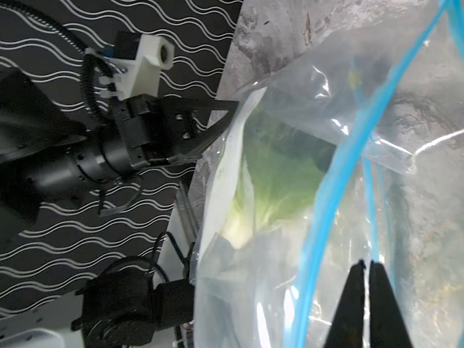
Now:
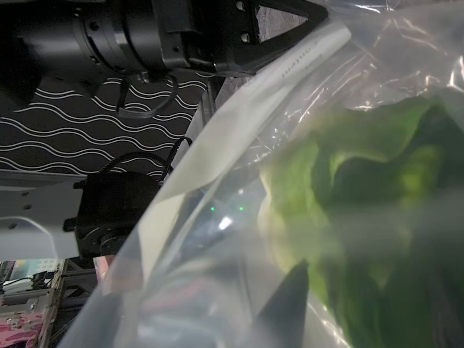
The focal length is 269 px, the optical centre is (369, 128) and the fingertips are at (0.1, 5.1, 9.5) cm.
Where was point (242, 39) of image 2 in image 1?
[184, 137]
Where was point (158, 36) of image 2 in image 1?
[126, 151]
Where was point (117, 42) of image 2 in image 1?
[97, 162]
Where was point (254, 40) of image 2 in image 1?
[193, 135]
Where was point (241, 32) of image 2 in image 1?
[183, 133]
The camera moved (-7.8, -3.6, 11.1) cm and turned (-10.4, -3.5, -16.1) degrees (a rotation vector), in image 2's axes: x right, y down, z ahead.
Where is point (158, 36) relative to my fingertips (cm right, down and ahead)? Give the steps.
Same point in image 1: (126, 151)
Lens distortion: small
Without the rotation = (126, 151) rotated by (10.4, 3.5, 16.1) degrees = (159, 38)
Disparity in y = 38 - 36 = 2 px, too small to triangulate
Depth ≈ 18.4 cm
Right of the camera ≈ -14.4 cm
Down from the camera ≈ -5.8 cm
From the fingertips = (right, down, depth) - fingertips = (-14.4, -5.8, 18.4) - (0.1, 5.1, 9.5) = (-14.5, -10.9, 8.9) cm
If I closed now, would that point be between the fingertips? no
